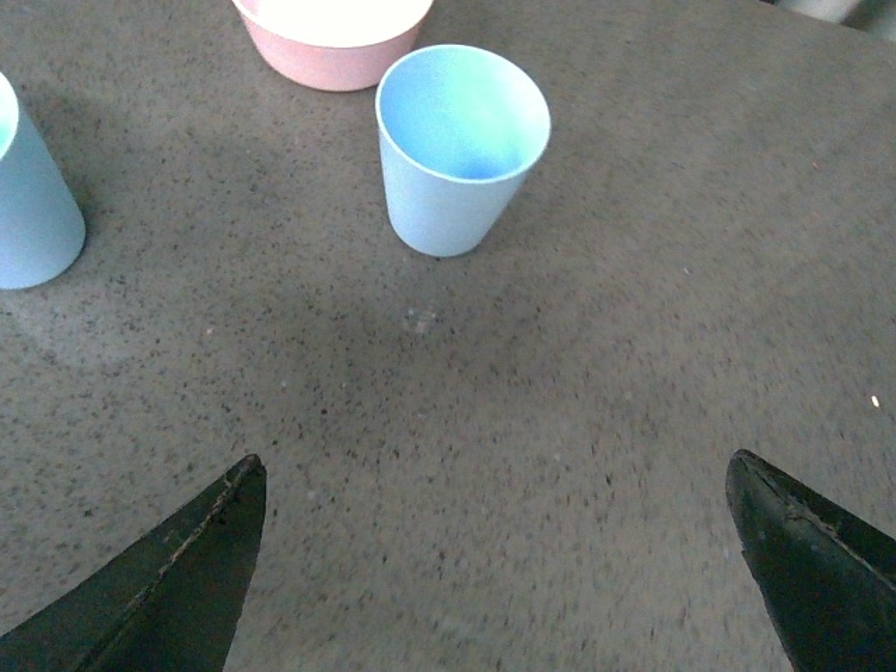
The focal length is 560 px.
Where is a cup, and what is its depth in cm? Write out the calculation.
Pixel: (462, 115)
Endpoints: (455, 45), (477, 245)
Size in pixels = √((477 - 455)² + (245 - 45)²) = 201 px
Real size ≈ 9.5 cm
Depth = focal length × real size / size in pixels = 560 × 9.5 / 201 = 26.5 cm
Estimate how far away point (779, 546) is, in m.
0.09
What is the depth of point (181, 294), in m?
0.27
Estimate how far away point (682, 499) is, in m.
0.28
